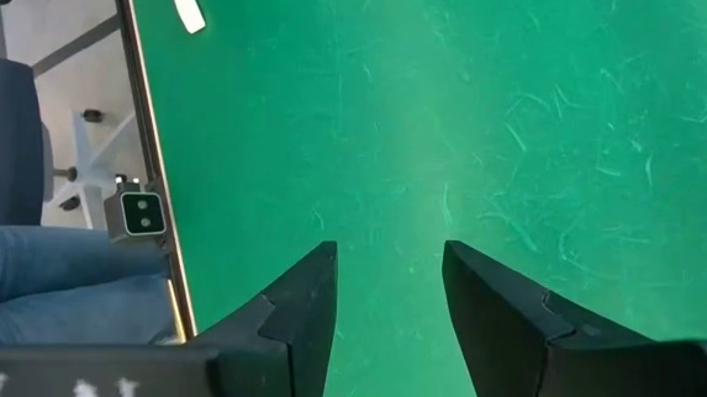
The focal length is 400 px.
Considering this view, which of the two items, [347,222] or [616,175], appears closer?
[616,175]

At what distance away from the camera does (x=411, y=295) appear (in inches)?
12.55

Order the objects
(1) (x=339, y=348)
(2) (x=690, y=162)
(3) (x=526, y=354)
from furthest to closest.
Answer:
(1) (x=339, y=348) → (2) (x=690, y=162) → (3) (x=526, y=354)

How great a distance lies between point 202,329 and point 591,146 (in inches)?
14.68

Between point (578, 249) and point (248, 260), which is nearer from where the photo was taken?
point (578, 249)

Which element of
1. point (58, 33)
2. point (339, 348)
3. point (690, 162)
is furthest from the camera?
point (58, 33)

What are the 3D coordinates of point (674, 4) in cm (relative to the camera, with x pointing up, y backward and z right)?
(13.0, -26.2, 21.5)

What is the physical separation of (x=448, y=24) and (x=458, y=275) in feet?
0.92

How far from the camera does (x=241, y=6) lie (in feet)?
1.31

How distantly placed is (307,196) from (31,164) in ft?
3.25

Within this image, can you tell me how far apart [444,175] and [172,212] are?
0.28 meters

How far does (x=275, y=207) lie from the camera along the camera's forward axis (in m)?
0.37

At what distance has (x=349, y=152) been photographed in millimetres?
344

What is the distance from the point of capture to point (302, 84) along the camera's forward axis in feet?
1.20

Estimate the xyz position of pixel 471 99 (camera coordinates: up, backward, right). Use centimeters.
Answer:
(7.7, -30.9, 9.2)

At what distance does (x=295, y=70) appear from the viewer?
36.9 cm

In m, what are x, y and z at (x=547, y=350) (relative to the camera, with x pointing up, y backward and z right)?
(-0.023, -0.060, 0.030)

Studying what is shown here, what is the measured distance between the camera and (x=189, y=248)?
40.6cm

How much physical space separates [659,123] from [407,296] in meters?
0.21

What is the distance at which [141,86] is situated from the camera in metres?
0.45

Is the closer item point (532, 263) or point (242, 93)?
point (532, 263)

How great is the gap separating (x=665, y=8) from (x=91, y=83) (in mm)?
1777

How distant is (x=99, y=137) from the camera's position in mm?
1491
